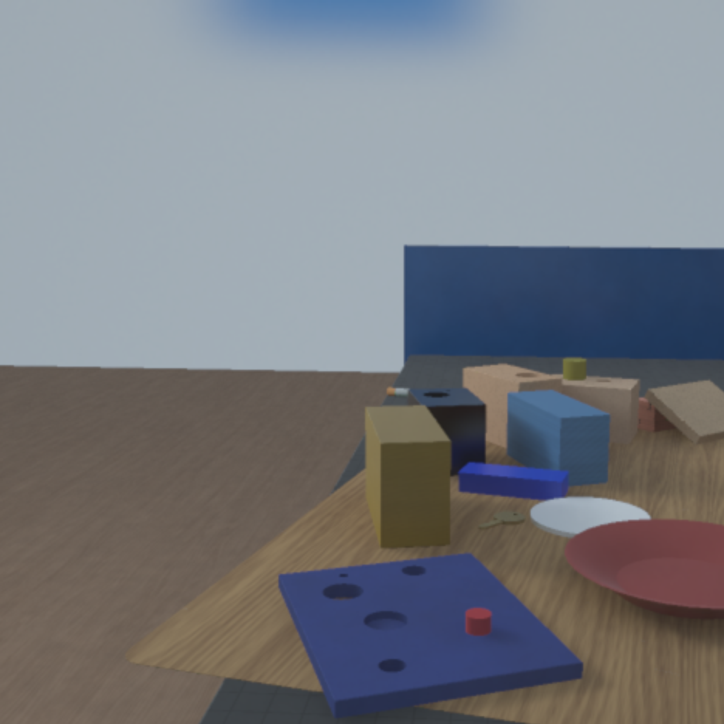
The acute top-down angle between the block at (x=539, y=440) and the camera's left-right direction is 76 deg.
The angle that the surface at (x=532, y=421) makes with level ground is 90 deg.
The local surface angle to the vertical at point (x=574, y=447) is 0 deg.
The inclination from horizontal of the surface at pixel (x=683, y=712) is 0 deg.
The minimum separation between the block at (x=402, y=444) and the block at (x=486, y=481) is 3.2 cm.
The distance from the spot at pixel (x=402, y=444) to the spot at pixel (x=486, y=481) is 16.9 cm.
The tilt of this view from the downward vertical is 81 deg.
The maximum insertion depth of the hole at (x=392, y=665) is 0.7 cm.
